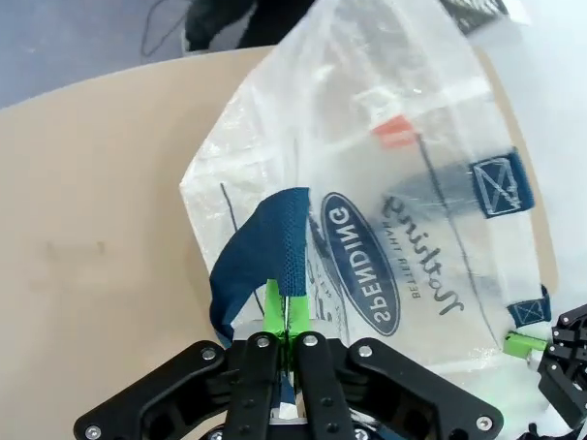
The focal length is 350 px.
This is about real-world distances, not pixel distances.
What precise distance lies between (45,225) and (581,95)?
1386mm

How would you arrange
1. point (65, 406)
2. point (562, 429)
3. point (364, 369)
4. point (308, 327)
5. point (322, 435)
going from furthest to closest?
1. point (562, 429)
2. point (65, 406)
3. point (308, 327)
4. point (364, 369)
5. point (322, 435)

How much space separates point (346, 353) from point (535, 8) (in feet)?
4.33

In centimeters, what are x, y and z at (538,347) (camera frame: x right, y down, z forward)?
(20.3, 10.6, 22.8)

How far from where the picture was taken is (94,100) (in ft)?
1.10

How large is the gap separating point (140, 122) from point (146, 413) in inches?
13.44

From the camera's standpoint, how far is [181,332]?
13.35 inches

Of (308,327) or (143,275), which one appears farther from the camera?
(143,275)

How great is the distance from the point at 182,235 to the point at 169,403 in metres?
0.28

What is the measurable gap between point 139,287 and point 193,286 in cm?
5.7

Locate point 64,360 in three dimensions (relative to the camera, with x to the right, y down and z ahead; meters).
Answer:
(-0.235, 0.143, 0.286)

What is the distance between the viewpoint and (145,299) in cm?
33.1

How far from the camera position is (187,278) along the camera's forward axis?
350 mm

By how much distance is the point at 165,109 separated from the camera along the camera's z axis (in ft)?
1.20

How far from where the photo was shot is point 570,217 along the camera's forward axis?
3.208 feet

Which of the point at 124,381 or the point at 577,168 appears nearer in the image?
the point at 124,381

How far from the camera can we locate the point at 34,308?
282 mm

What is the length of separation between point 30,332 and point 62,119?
0.23 metres

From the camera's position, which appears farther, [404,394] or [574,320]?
[574,320]

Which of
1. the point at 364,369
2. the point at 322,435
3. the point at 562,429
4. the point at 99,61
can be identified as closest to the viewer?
the point at 322,435

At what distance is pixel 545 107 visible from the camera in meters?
0.98

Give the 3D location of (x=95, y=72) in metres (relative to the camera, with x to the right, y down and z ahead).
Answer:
(-0.792, -0.591, 1.163)

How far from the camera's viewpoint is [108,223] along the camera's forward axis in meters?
0.33
